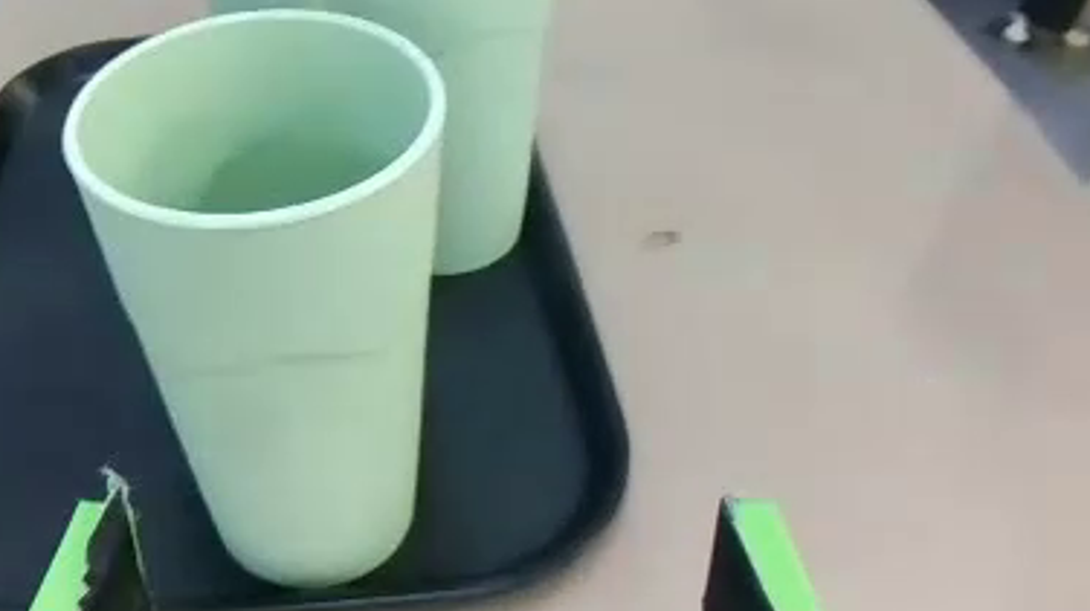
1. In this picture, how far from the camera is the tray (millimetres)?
378
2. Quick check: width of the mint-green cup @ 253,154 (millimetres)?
74
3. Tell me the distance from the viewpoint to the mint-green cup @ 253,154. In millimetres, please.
288
